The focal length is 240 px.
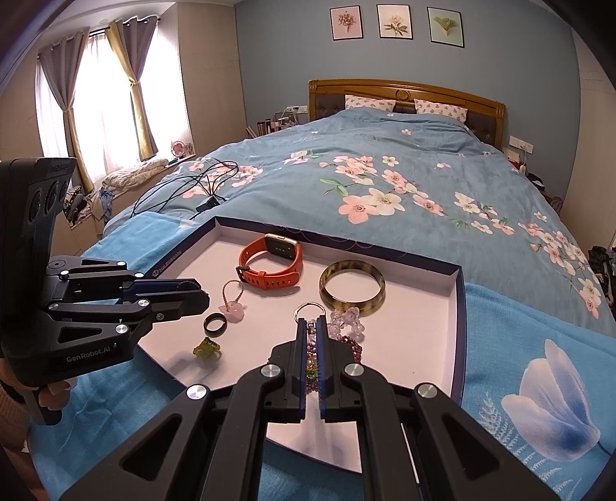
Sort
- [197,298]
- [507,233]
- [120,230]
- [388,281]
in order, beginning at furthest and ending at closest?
[507,233] → [120,230] → [388,281] → [197,298]

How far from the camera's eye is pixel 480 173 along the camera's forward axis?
2.507 feet

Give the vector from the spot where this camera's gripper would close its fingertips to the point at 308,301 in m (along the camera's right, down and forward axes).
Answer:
(-0.002, -0.005, 0.085)

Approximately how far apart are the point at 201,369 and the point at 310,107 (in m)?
2.441

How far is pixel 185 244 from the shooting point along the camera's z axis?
10.22 inches

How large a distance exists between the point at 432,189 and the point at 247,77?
2.684 meters

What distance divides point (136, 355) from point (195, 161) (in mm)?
1107

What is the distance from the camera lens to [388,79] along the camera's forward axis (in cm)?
150.7

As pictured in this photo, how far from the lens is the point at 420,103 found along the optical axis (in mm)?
1395

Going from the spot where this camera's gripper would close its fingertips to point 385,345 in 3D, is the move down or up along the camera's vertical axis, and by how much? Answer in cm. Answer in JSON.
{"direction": "down", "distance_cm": 2.6}

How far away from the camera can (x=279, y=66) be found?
1834mm

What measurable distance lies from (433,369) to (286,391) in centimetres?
13.6

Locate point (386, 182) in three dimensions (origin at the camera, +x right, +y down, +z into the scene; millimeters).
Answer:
(200, -220, 564)

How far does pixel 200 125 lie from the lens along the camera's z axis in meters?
1.955

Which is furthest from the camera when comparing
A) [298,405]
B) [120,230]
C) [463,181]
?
[463,181]

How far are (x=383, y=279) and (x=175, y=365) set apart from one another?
0.204m

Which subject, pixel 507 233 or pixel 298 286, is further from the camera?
pixel 507 233

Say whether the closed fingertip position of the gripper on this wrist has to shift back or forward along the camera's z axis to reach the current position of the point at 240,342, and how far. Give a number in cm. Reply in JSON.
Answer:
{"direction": "forward", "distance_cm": 5.6}

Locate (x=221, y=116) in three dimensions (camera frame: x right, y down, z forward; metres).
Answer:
(-0.987, -1.679, 2.129)

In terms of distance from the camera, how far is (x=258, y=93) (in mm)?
2146

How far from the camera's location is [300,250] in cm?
24.1

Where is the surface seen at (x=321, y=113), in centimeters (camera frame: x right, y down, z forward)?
(11.5, -147.2, 192.7)

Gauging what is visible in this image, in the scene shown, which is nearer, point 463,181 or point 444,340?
point 444,340

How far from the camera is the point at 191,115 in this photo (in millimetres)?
1808

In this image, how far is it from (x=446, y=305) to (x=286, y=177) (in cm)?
48.4

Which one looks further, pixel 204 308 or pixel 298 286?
pixel 298 286

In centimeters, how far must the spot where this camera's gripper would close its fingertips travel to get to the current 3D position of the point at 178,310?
8.6
